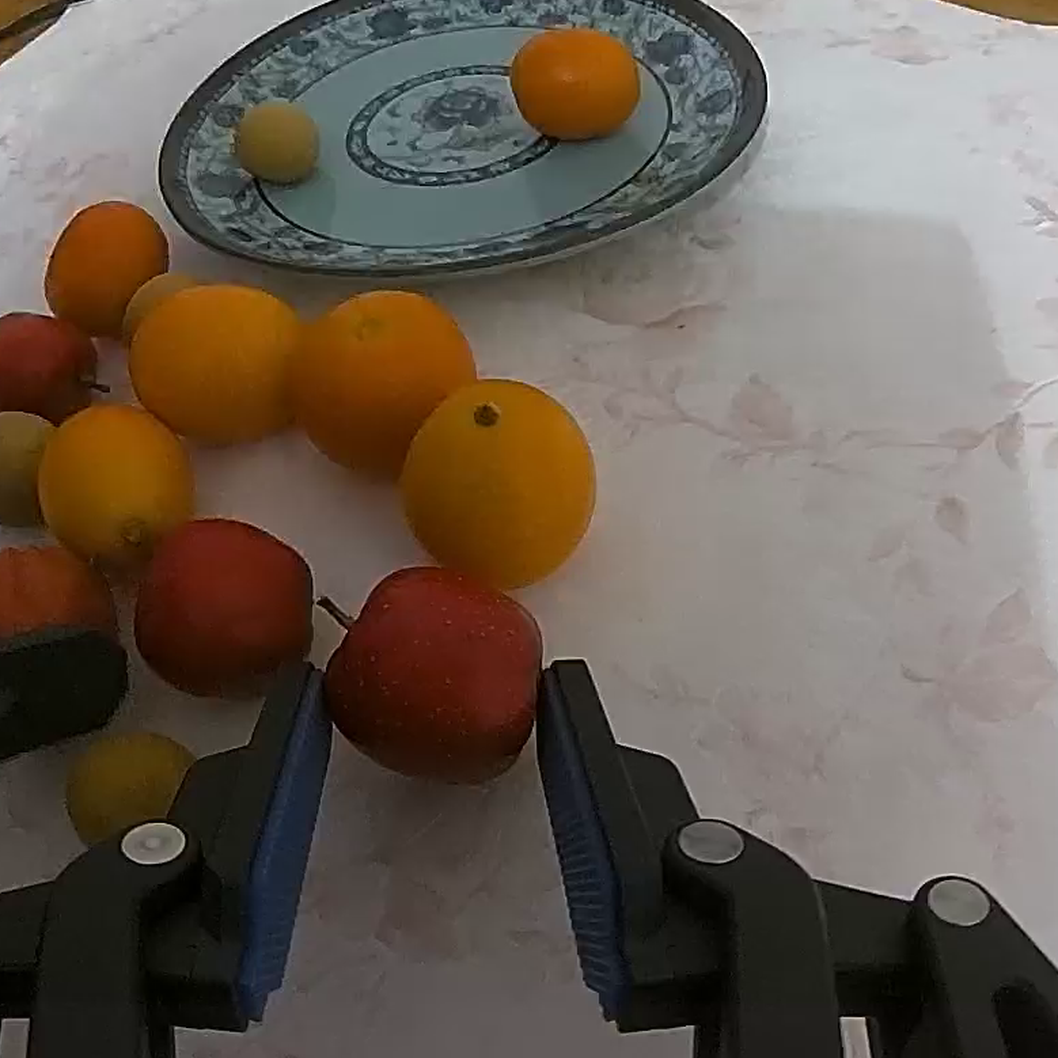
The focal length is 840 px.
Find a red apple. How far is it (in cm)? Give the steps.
Pixel: (432, 683)
Endpoints: (347, 630), (533, 726)
Span in pixels = sqrt((533 - 347)^2 + (726 - 630)^2) = 209 px
Real span: about 2.9 cm
Depth = focal length * real span / span in pixels = 840 * 2.9 / 209 = 11.7 cm
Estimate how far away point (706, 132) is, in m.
0.20
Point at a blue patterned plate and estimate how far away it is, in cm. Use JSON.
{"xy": [432, 181], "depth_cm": 21.5}
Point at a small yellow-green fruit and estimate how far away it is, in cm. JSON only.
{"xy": [281, 144], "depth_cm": 21.5}
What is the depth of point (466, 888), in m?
0.12
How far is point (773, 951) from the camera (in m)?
0.06
